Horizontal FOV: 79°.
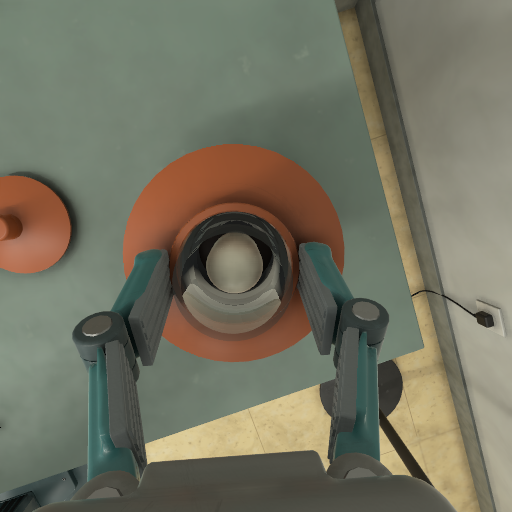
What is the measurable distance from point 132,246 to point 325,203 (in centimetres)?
10.0

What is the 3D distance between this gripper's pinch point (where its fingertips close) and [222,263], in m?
0.010

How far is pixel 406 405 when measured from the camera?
124.2cm

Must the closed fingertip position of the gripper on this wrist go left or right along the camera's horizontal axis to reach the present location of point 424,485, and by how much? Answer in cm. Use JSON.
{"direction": "right", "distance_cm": 3.6}

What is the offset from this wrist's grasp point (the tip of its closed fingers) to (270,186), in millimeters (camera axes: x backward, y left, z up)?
(-13, -16, 45)

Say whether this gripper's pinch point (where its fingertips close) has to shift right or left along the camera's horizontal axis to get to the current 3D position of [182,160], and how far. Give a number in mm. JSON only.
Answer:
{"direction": "left", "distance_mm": 27}

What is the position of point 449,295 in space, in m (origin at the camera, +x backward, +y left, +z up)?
(-1.042, -0.647, -0.132)

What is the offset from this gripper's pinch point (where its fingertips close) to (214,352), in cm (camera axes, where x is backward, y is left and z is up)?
(-3.2, 1.3, -4.0)

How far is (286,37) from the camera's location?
0.825 feet

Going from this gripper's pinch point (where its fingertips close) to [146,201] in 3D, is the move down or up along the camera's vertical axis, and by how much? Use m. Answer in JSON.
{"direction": "up", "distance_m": 0.039}

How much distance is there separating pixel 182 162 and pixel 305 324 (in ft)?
0.344

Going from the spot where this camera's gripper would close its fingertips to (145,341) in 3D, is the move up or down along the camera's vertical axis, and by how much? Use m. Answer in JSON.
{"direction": "down", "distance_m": 0.017}

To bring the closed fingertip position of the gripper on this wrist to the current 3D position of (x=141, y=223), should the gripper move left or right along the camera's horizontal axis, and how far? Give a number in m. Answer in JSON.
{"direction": "left", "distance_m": 0.048}

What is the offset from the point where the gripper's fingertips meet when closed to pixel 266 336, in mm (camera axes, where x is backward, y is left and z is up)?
(-27, -14, -30)

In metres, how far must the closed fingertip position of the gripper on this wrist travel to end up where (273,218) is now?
0.033

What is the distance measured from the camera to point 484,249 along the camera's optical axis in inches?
31.94

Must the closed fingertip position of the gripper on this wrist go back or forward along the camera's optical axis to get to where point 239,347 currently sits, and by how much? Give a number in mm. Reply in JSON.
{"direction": "forward", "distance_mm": 30}

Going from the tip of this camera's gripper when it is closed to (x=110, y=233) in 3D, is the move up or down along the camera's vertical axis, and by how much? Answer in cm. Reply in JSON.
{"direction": "up", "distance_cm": 3.1}

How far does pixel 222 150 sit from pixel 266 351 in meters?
0.108

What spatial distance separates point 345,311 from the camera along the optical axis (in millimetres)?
100
